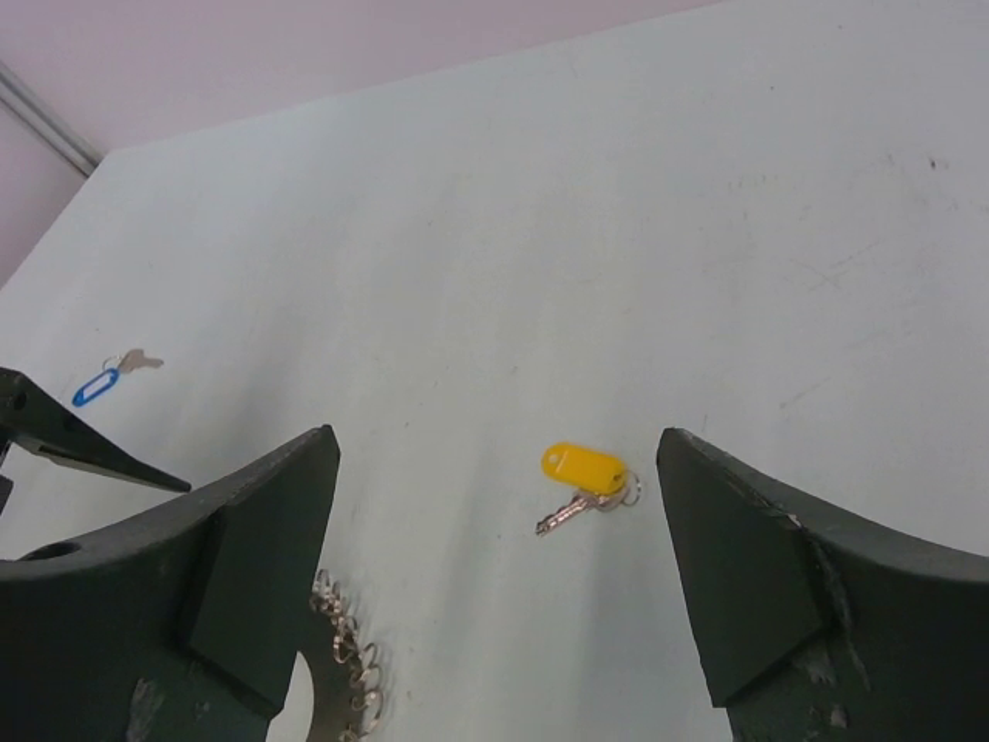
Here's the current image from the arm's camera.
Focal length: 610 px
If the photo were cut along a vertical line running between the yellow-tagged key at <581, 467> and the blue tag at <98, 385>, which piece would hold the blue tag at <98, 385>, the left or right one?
left
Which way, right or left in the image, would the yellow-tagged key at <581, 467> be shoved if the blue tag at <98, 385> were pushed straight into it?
right
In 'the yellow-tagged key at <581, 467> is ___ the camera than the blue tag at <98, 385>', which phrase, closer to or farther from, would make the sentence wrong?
farther from
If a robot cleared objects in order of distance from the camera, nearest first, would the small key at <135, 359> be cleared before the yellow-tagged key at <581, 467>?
no
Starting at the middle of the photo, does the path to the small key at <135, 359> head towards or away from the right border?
away from
